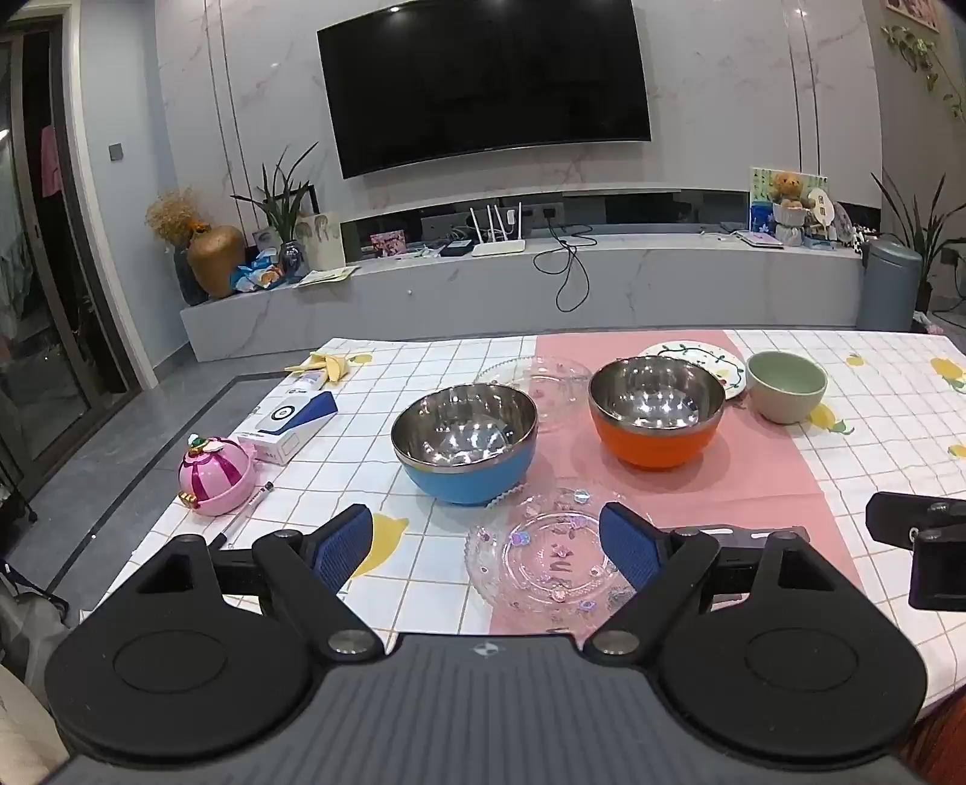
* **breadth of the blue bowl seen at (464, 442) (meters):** 0.122
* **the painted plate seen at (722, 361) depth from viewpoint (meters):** 0.518
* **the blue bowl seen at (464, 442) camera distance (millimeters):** 410
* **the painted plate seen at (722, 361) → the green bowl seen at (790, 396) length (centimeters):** 15.3
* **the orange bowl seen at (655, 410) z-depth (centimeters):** 40.4
